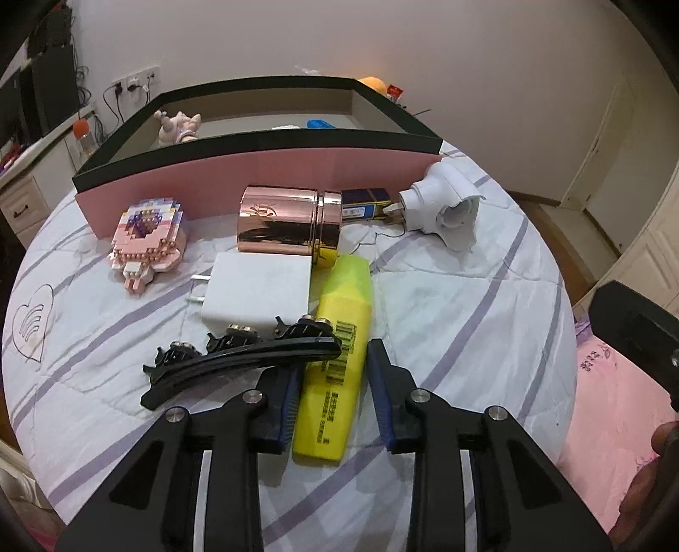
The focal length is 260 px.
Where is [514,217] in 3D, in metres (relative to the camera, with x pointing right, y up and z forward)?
(0.191, 0.066, 0.223)

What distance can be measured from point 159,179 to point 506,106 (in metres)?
1.856

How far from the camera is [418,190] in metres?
0.166

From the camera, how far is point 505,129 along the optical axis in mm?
1248

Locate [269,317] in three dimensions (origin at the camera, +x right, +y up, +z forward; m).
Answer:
(-0.027, -0.016, 0.109)

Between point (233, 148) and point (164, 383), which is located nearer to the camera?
point (164, 383)

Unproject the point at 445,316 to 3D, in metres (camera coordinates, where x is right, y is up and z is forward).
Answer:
(0.064, -0.021, 0.139)

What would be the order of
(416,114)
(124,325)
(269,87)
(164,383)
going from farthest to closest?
(416,114) > (269,87) > (124,325) > (164,383)

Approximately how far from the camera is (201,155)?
0.439ft

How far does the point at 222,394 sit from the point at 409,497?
9.4 centimetres

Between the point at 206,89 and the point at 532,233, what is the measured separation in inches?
17.22

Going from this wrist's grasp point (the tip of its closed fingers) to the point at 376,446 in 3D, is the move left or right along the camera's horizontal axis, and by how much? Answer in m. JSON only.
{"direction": "right", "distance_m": 0.019}

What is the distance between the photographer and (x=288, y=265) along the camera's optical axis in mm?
125

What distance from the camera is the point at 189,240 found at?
0.153 metres

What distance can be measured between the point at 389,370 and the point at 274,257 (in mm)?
75

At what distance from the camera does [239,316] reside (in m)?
0.108

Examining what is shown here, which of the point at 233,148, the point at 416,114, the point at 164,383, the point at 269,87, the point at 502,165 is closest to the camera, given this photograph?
the point at 164,383

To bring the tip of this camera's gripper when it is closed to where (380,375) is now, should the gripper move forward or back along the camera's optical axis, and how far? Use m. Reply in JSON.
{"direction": "back", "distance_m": 0.038}

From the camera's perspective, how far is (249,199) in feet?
0.402

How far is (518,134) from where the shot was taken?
1.280 metres

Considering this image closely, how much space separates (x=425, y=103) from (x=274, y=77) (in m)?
1.165

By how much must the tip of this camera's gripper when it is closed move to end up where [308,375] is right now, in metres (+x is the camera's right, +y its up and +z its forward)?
(-0.010, -0.005, -0.027)

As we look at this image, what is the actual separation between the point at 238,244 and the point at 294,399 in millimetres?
80

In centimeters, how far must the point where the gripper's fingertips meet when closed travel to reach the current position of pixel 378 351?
3.0

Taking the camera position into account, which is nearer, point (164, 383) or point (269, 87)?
point (164, 383)

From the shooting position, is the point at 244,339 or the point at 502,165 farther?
the point at 502,165

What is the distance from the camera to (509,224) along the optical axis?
0.211 meters
